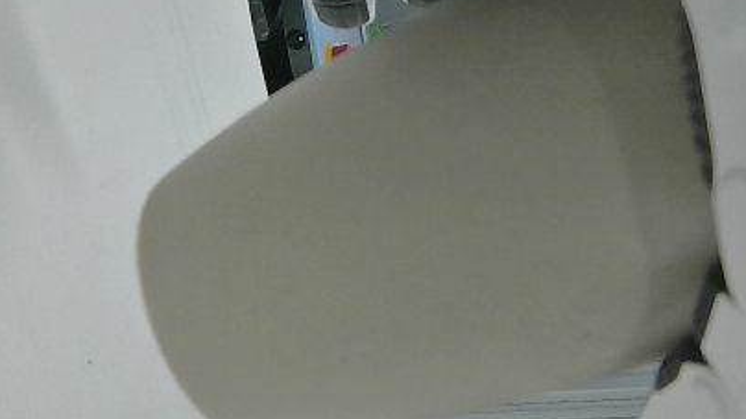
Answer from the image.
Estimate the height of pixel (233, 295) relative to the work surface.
Approximately 5.7 inches.

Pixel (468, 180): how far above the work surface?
Approximately 7.1 inches.

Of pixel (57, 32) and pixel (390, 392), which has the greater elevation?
Pixel (390, 392).

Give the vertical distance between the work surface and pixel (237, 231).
Approximately 5.7 inches.

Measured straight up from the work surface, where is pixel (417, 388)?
Approximately 6.7 inches.

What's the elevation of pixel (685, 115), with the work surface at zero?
Approximately 8.2 inches.

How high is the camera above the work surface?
Approximately 7.6 inches.

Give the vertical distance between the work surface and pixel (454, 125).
Approximately 7.1 inches.

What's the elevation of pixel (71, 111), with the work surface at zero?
Approximately 0.0 inches.

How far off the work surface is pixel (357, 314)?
Approximately 6.4 inches.

